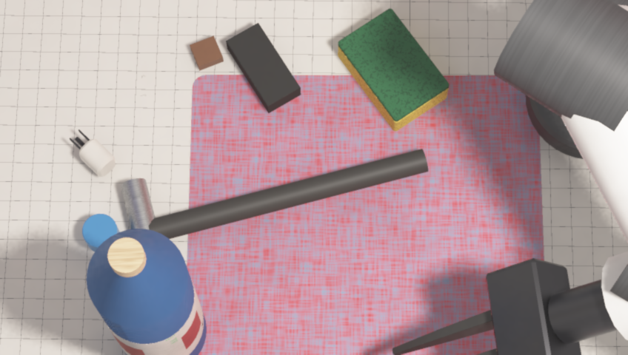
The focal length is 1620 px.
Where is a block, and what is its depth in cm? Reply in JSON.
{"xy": [206, 52], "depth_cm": 170.5}
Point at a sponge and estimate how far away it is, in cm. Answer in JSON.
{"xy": [392, 69], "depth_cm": 167.1}
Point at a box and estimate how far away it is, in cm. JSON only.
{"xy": [263, 67], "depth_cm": 168.8}
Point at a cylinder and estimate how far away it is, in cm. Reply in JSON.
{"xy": [98, 230], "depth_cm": 163.5}
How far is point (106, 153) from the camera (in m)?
1.66
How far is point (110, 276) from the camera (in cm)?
136.3
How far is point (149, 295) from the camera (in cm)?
137.4
